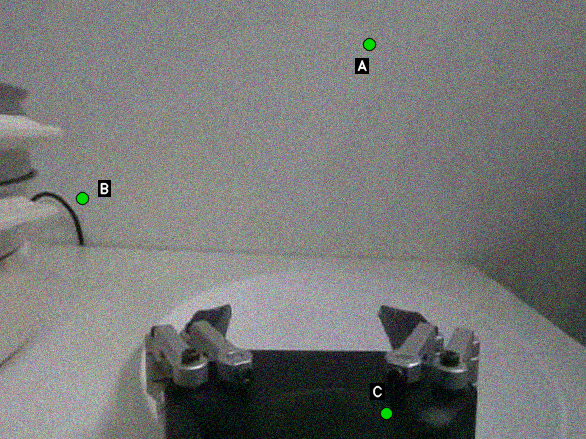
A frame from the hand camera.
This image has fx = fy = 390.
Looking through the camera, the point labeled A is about 563 millimetres away.
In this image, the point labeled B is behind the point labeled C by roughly 484 millimetres.
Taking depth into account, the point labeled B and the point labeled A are 496 millimetres apart.
